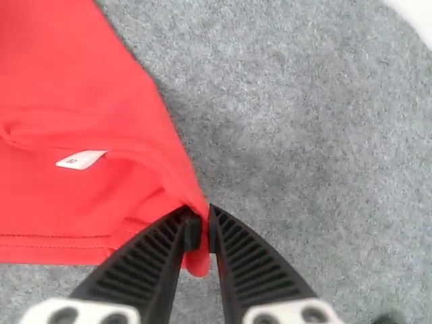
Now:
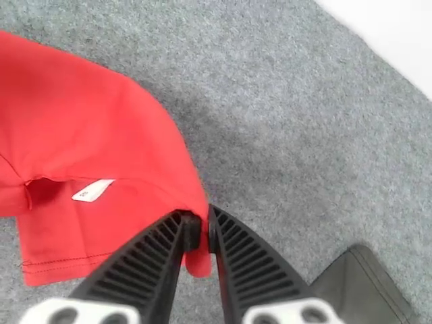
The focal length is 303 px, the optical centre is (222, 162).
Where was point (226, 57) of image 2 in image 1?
[212, 54]
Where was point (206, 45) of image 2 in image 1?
[183, 34]
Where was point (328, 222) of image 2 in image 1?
[348, 289]
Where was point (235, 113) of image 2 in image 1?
[224, 138]
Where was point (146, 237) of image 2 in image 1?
on the gripper
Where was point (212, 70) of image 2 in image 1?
[191, 73]
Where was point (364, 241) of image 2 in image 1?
[393, 311]
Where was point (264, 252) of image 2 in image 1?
on the gripper
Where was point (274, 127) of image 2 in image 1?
[280, 158]
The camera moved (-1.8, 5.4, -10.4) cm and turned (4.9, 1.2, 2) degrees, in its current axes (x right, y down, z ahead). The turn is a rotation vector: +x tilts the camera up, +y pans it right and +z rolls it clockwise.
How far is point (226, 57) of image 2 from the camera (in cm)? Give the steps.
In image 1: (212, 54)
Lens distortion: small
With the camera's turn undone = (212, 54) rotated by (-4.9, -1.2, -2) degrees = (203, 83)
Parallax in y = 83 - 57 = 26 px
Pixels from centre = 83 - 162 = -79 px
Depth = (focal length * move down - pixels from centre * move ahead) / parallax = (303 * 5.4 - (-79) * (-10.4)) / 26 = (1636.2 - 821.6) / 26 = 814.6 / 26 = 31.3 cm
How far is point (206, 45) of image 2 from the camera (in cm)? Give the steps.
In image 1: (183, 34)
Lens distortion: small
With the camera's turn undone = (183, 34) rotated by (-4.9, -1.2, -2) degrees = (174, 65)
Parallax in x = 174 - 206 = -32 px
Pixels from centre = 174 - 222 = -48 px
Depth = (focal length * move right - pixels from centre * move ahead) / parallax = (303 * (-1.8) - (-48) * (-10.4)) / (-32) = (-545.4 - 499.2) / (-32) = -1044.6 / (-32) = 32.6 cm
